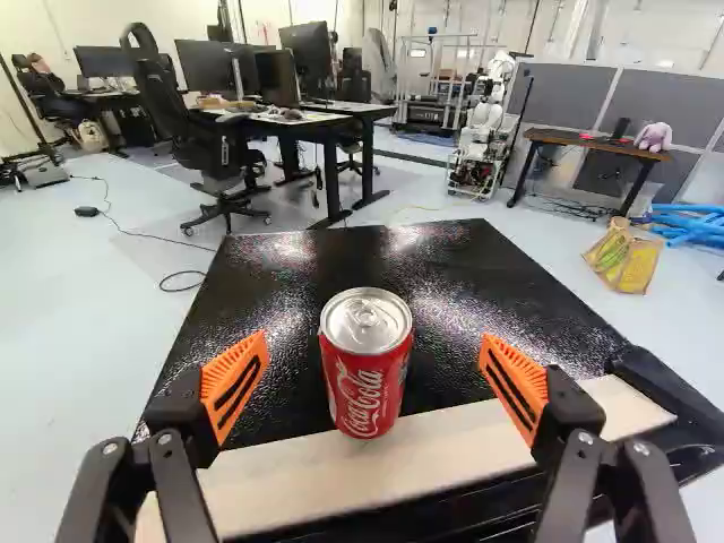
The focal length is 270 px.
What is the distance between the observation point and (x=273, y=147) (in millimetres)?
4096

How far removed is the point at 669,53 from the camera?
4579 mm

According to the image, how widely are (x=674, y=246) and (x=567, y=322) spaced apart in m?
2.993

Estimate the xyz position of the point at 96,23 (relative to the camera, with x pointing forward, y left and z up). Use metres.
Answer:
(3.422, 3.795, 3.581)

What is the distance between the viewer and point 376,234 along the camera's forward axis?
1.564 ft

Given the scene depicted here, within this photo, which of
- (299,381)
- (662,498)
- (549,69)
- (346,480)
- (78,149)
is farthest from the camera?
(78,149)

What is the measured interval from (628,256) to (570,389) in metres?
2.071

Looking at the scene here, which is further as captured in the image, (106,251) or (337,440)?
(106,251)

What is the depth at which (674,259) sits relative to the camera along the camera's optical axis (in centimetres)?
202.4

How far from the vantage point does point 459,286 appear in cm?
36.3

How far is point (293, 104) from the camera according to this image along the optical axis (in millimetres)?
1879

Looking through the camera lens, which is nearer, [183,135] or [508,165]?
[183,135]

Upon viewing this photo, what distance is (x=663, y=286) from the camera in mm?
1740

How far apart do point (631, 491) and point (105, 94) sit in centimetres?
543.1

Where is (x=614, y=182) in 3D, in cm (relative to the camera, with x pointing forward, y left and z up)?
(262.4, -239.2, 99.6)

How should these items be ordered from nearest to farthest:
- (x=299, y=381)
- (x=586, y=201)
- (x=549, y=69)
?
(x=299, y=381) → (x=549, y=69) → (x=586, y=201)

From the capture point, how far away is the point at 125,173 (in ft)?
10.097

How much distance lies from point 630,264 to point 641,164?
4.883ft

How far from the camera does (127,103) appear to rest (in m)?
3.665

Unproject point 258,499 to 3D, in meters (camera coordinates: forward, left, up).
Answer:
(0.173, 0.074, -0.140)

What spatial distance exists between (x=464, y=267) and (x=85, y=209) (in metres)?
3.148

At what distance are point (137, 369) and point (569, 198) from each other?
150.16 inches

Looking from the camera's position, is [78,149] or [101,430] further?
[78,149]
